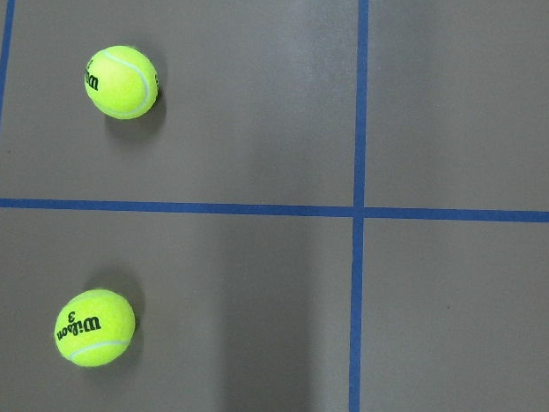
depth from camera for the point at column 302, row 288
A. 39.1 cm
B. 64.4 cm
A
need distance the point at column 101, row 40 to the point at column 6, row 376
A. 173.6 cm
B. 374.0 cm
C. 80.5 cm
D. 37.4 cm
D
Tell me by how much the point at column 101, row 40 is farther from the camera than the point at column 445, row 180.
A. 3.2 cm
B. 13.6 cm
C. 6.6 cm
C
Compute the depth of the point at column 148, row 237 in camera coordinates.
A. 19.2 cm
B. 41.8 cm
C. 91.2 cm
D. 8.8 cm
B
